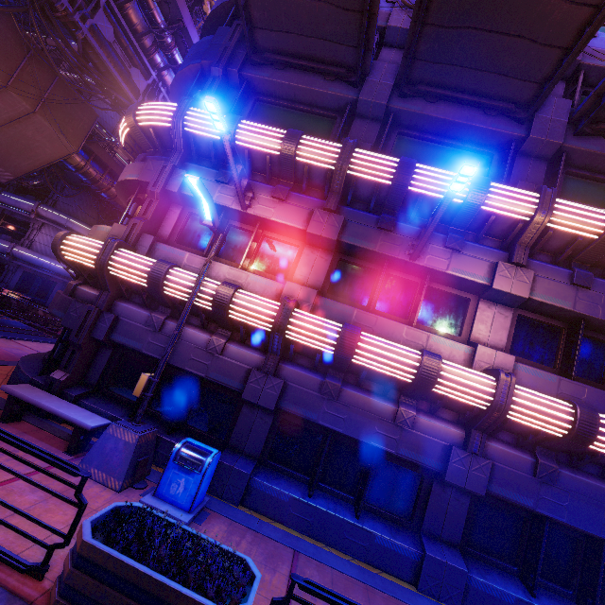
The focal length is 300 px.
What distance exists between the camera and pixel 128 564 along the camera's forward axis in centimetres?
333

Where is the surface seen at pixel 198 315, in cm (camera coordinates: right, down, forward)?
(-286, 35, 828)

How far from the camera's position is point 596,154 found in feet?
27.7

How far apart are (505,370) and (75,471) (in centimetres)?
840

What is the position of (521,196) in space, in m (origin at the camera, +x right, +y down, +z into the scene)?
(5.32, -2.58, 7.35)

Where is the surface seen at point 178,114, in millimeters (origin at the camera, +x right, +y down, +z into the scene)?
(-3599, -5433, 8758)

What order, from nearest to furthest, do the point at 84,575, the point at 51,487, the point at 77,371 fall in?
the point at 84,575
the point at 51,487
the point at 77,371

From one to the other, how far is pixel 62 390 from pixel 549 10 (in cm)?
1474

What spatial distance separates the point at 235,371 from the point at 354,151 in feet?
21.6

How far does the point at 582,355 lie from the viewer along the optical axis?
310 inches

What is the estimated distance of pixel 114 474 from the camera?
19.7ft

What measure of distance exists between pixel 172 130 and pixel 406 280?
26.5 ft

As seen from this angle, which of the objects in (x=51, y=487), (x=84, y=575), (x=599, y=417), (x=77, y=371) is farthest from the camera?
(x=77, y=371)

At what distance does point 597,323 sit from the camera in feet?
24.7

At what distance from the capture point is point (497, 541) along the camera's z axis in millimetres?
7086

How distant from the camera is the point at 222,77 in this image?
32.7ft

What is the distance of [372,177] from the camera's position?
26.3 feet

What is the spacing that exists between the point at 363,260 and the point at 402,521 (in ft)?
21.8

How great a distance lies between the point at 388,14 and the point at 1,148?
20631 millimetres

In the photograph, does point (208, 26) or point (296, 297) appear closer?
point (296, 297)

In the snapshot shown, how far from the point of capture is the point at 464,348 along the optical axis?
7.46 metres

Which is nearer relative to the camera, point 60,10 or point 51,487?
point 51,487

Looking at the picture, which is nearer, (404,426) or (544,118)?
(404,426)
